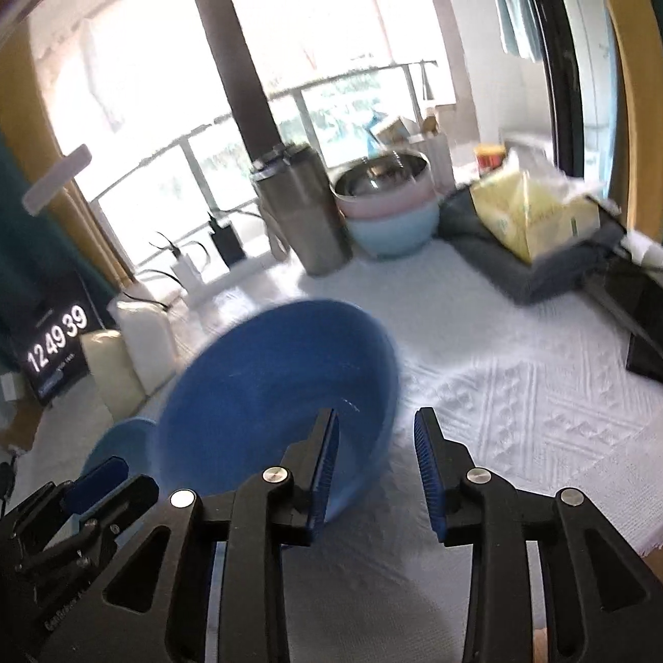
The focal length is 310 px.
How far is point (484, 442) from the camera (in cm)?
19.1
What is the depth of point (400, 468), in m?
0.195
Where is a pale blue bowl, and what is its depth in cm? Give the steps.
Location: (401, 233)
Edges: (355, 241), (438, 222)
Size in pixels = sqrt((438 - 355)^2 + (241 - 222)^2) = 85 px
Real size: about 10.1 cm
Depth = focal length * real size / size in pixels = 310 * 10.1 / 85 = 36.8 cm
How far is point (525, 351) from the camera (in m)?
0.231
